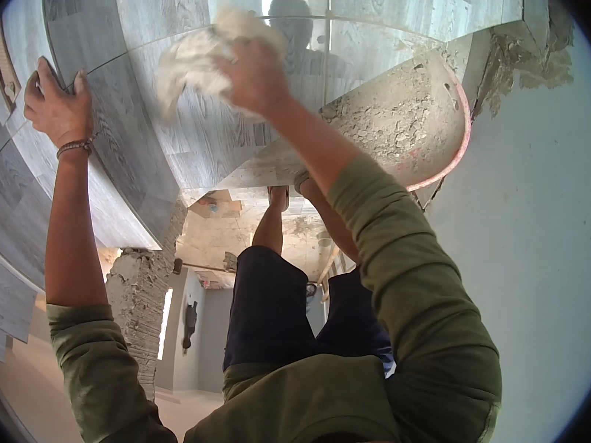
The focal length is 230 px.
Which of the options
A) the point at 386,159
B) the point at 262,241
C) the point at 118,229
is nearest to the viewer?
the point at 118,229

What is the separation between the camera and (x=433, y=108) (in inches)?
21.19

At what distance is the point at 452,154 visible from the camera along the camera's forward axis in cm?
55.7

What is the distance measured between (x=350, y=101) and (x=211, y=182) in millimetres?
443

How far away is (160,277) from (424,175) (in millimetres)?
807

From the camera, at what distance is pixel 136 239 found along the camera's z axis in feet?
1.36

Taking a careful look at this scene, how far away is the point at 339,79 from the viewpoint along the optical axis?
0.36 meters

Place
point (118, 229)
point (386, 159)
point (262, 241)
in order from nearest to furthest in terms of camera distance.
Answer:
1. point (118, 229)
2. point (386, 159)
3. point (262, 241)

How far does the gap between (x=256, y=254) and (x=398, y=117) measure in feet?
1.96

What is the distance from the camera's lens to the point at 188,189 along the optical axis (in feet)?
1.90

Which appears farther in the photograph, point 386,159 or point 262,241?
point 262,241

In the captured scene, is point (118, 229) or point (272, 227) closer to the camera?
point (118, 229)

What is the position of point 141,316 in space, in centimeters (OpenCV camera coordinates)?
(-32.6, 20.7, 37.3)

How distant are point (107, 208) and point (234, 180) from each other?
52.5 cm

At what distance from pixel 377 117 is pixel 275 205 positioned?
0.54 metres

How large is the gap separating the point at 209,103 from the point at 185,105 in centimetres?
5.2

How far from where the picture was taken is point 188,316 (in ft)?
12.49

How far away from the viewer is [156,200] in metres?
0.44

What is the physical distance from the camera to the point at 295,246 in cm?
380.7

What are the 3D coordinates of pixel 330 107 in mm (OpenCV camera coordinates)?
(103, -320, 581)

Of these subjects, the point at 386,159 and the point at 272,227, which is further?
the point at 272,227

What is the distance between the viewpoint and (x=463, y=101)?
423mm

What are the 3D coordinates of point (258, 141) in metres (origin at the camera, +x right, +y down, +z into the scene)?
(-0.080, -0.174, 0.473)
